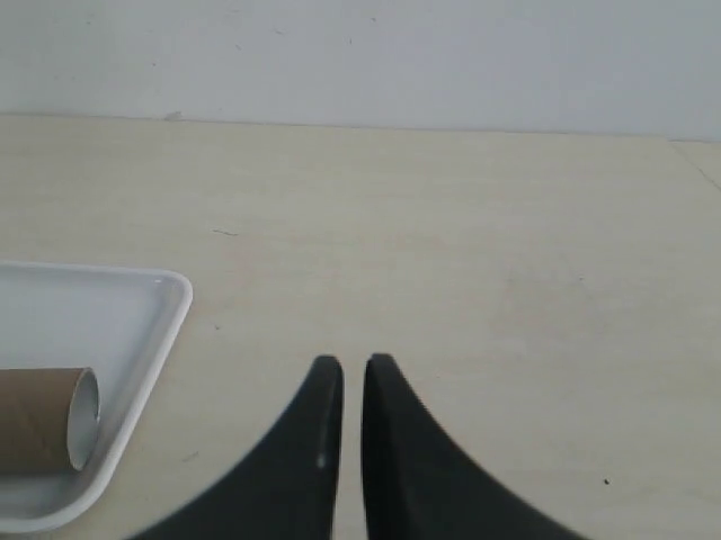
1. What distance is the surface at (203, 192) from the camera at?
about 51.4 centimeters
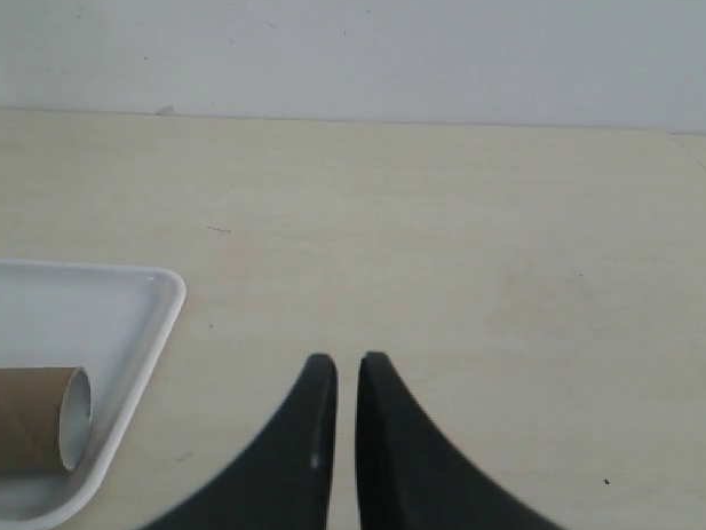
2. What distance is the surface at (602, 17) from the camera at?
about 55.3 centimeters
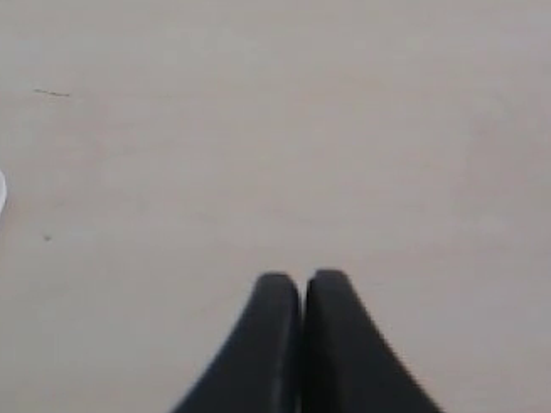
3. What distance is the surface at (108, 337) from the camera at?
about 32.7 centimeters
